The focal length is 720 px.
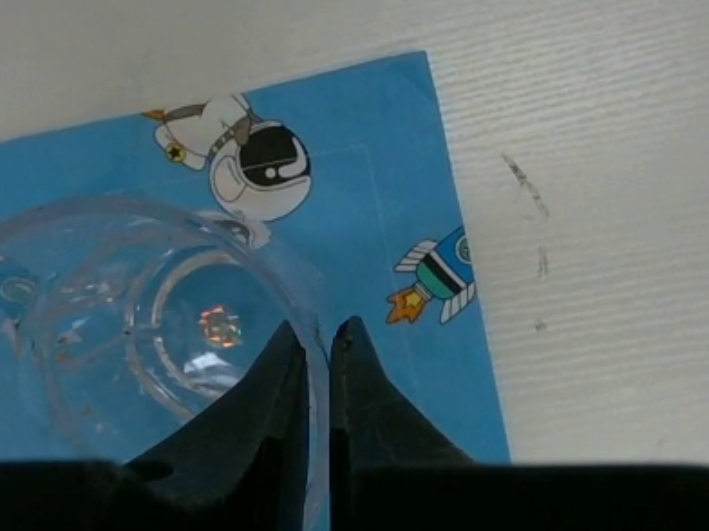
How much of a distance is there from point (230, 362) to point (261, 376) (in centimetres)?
15.2

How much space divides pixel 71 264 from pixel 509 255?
0.157 m

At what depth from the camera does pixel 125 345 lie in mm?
257

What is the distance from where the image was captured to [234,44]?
0.823 ft

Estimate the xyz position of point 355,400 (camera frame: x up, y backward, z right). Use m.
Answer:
(-0.018, -0.097, 0.000)

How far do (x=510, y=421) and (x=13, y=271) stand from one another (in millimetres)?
188

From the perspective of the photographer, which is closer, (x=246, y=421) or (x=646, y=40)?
(x=246, y=421)

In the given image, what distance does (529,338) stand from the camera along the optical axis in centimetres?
25.6

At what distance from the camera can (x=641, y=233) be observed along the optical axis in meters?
0.251

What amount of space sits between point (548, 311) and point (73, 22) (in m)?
0.200

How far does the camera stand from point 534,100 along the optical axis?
0.249 m

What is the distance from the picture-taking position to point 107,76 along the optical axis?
253 mm

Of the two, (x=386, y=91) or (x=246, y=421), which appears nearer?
(x=246, y=421)

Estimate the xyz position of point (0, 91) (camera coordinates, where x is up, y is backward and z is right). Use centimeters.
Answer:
(6.4, -25.6, -12.9)

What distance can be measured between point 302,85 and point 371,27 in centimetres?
3.2

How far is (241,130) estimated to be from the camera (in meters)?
0.252

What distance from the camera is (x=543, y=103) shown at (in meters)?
0.248

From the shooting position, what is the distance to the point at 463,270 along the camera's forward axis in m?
0.254

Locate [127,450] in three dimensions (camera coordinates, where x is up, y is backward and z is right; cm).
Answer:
(-6.7, -26.0, -8.2)

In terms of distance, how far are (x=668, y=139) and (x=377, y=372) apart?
184 millimetres

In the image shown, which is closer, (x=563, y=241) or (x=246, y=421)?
(x=246, y=421)
